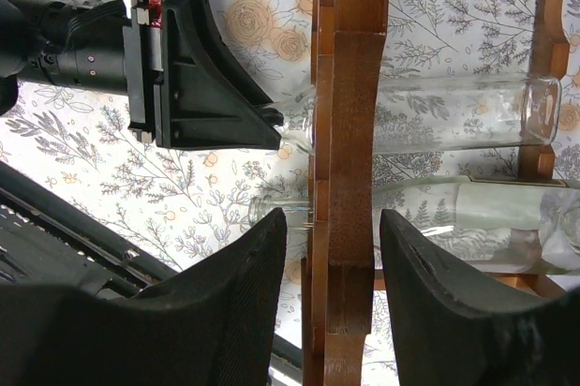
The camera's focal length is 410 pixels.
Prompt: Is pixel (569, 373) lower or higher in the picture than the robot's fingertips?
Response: lower

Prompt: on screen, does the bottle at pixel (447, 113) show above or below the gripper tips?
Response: above

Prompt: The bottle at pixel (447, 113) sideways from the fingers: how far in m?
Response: right by 0.108 m

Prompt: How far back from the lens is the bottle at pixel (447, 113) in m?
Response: 0.392 m

